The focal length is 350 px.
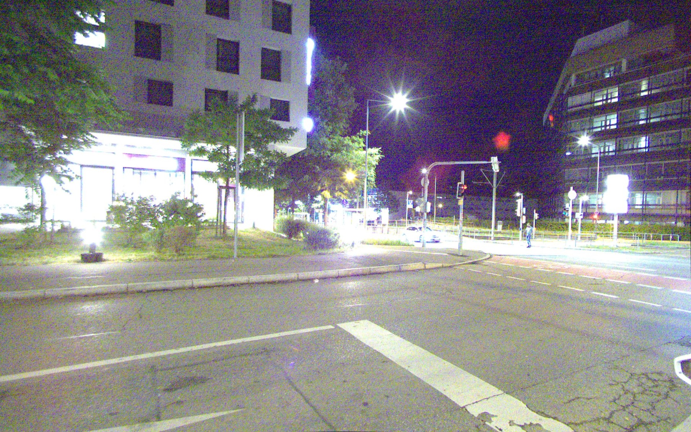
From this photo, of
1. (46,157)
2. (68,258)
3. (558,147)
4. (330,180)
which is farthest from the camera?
(558,147)

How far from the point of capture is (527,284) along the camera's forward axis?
7.87 metres

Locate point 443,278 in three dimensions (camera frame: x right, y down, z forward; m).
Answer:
(2.30, 1.38, 8.60)

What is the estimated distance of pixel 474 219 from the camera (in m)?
71.0

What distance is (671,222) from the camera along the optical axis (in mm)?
43704

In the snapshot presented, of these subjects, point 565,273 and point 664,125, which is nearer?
point 565,273

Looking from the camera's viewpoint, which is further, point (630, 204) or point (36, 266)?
point (630, 204)

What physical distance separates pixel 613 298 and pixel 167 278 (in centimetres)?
856

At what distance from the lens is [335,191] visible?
102ft

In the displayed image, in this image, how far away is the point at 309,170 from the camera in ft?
106

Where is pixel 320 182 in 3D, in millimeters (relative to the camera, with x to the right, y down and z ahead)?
(-2381, -3039, 30768)

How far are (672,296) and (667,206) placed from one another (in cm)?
5411

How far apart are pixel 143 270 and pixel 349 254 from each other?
5.65 m

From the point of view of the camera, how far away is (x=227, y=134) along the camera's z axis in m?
14.6

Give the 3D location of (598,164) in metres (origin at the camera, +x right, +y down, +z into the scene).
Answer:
(38.43, -7.95, 54.39)

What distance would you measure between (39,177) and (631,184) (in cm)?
6414

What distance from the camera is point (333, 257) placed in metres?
10.1

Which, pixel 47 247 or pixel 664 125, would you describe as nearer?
pixel 47 247

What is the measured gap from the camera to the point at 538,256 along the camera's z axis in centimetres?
1484

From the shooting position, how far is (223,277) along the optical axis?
707 centimetres

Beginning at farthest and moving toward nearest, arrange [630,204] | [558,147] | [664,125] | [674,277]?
[558,147], [630,204], [664,125], [674,277]

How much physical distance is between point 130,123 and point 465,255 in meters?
17.5

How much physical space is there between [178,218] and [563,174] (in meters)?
63.8
